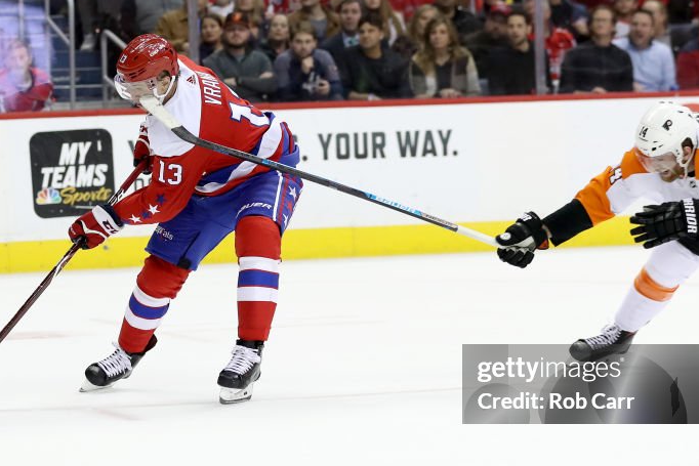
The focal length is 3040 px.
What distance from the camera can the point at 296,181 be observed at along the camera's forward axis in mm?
9636

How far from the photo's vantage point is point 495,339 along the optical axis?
11.3 meters

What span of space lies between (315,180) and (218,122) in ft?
1.46

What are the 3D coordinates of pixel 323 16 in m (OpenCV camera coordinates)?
(-0.15, -1.26, 17.74)

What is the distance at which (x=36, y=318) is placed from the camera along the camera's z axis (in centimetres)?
1327

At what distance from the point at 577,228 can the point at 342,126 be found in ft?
28.9

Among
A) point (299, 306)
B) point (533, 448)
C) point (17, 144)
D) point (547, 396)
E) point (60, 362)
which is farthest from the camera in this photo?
point (17, 144)

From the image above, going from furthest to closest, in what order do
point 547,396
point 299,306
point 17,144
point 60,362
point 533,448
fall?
point 17,144
point 299,306
point 60,362
point 547,396
point 533,448

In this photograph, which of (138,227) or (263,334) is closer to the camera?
(263,334)

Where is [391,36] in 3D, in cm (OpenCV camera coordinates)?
(25, -116, 1795)

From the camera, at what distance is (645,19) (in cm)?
1887

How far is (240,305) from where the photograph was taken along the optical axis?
919 centimetres

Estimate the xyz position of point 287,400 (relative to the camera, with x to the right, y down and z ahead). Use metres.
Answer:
(-0.18, 0.50, 9.03)

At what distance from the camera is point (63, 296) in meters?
14.8

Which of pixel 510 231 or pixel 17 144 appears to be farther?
pixel 17 144

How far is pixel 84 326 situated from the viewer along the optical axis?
1271 cm

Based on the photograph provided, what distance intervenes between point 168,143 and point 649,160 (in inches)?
55.4

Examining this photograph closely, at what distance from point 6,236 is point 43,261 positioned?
0.25 metres

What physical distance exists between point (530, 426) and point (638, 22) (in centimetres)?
1119

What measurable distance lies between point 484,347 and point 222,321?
8.35ft

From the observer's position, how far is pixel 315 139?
59.0ft

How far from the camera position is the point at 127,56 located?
8.80 m
